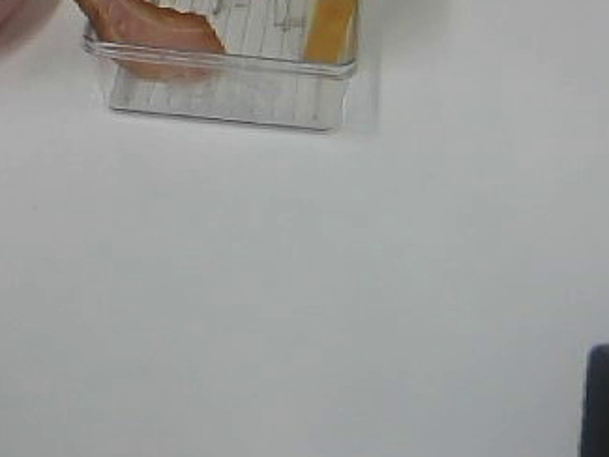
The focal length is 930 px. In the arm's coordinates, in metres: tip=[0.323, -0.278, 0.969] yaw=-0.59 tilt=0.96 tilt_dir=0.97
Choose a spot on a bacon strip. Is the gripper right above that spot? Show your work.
Bacon strip: pixel (126, 17)
Spot straight below the gripper: below the image
Gap right in the image ≈ -0.056 m
Gap up in the image ≈ 0.291 m
Image right, in the arm's axes = (cos(yaw), sin(yaw)) = (cos(-0.59), sin(-0.59)) = (0.831, -0.556)
Image up, in the arm's axes = (-sin(yaw), cos(yaw)) = (0.556, 0.831)
Move = gap right * image right + gap up * image up = -0.056 * (0.831, -0.556) + 0.291 * (0.556, 0.831) = (0.115, 0.273) m
New position = tip + move = (0.323, -0.278) + (0.115, 0.273) = (0.438, -0.005) m
Distance to move = sqrt(0.115^2 + 0.273^2) = 0.296 m
Lined up (within 0.02 m)? 0.296 >= 0.02, so no
